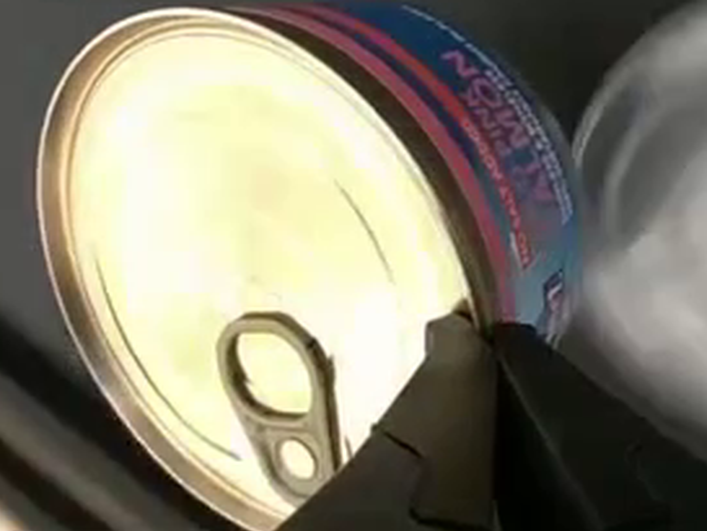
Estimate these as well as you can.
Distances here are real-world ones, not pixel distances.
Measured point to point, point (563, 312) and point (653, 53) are 8.3 cm apart.
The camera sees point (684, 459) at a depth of 6.9 cm.
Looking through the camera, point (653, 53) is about 18.0 cm away.
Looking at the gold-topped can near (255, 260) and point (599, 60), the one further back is point (599, 60).
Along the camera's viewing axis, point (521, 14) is 19.5 cm out.
